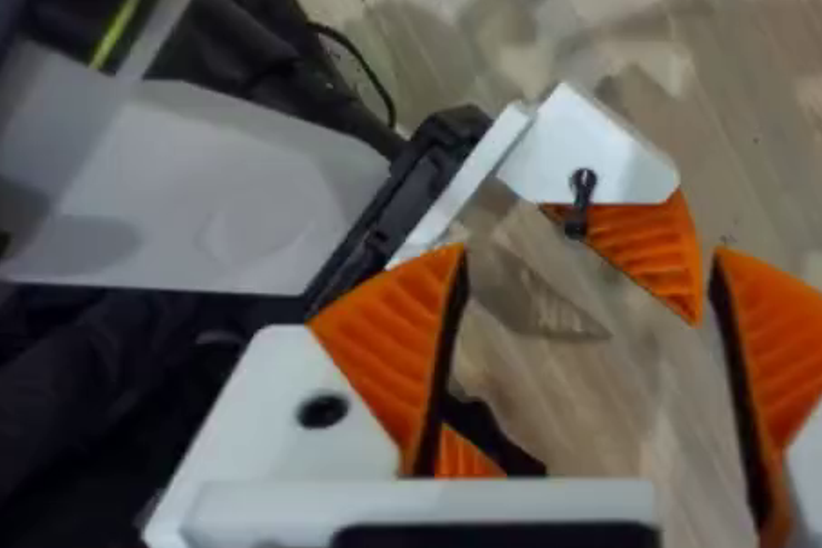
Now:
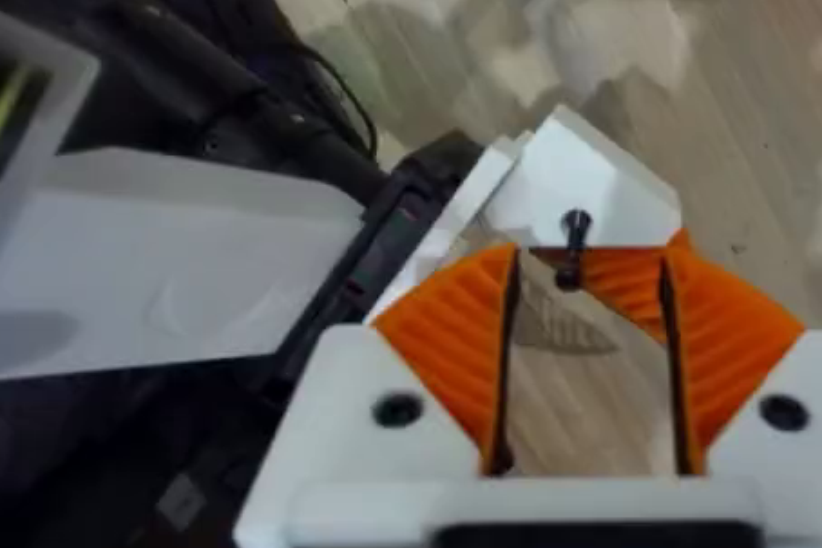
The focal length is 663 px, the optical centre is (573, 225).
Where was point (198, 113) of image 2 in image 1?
[240, 74]
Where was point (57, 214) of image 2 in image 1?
[139, 133]
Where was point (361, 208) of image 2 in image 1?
[387, 162]
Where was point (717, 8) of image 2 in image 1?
[711, 11]
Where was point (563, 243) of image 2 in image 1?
[571, 199]
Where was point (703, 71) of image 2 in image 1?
[697, 70]
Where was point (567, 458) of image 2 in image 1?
[561, 445]
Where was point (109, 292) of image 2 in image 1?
[171, 214]
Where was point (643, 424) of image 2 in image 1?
[635, 411]
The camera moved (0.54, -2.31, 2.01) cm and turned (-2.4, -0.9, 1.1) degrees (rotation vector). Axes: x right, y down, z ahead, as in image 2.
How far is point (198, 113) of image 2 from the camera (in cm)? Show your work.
Same point in image 1: (240, 74)
Lens distortion: small
Corrected for the turn = (240, 74) rotated by (2.4, 0.9, -1.1) degrees = (247, 52)
Parallax in y = 52 - 113 = -61 px
Pixels from centre = 52 - 225 = -173 px
Depth = (focal length * move down - pixels from centre * move ahead) / parallax = (663 * (-2.31) - (-173) * 2.01) / (-61) = (-1531.53 - (-347.73)) / (-61) = -1183.8 / (-61) = 19.4 cm
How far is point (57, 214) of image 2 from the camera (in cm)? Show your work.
Same point in image 1: (139, 133)
Lens distortion: small
Corrected for the turn = (139, 133) rotated by (2.4, 0.9, -1.1) degrees = (149, 114)
Parallax in y = 114 - 214 = -100 px
Pixels from centre = 114 - 225 = -111 px
Depth = (focal length * move down - pixels from centre * move ahead) / parallax = (663 * (-2.31) - (-111) * 2.01) / (-100) = (-1531.53 - (-223.11)) / (-100) = -1308.42 / (-100) = 13.1 cm
